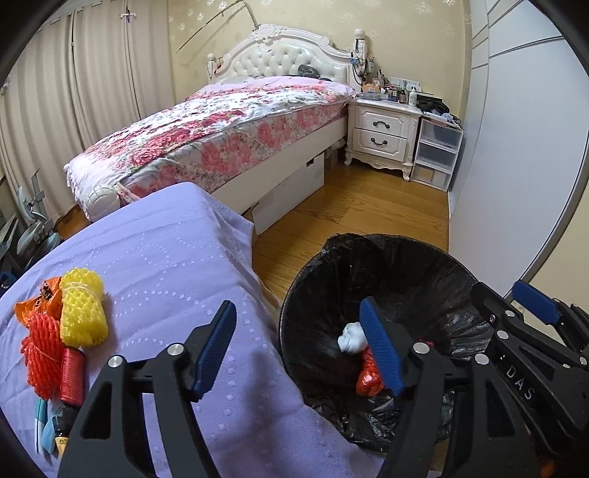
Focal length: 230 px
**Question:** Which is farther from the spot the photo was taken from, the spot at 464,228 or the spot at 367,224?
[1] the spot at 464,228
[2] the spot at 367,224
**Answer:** 2

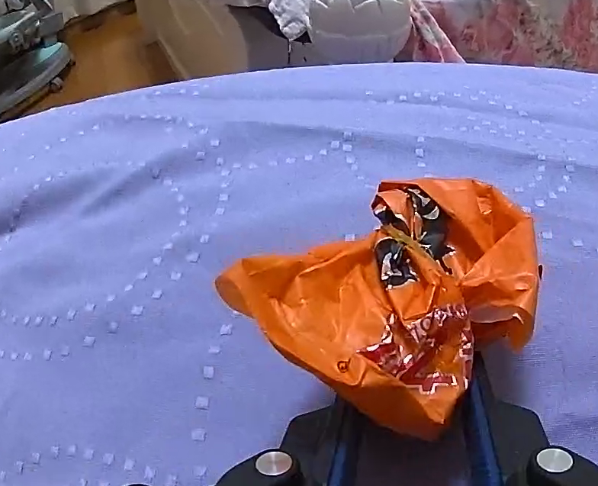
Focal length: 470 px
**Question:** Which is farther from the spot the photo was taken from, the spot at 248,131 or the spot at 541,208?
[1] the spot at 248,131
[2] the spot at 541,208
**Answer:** 1

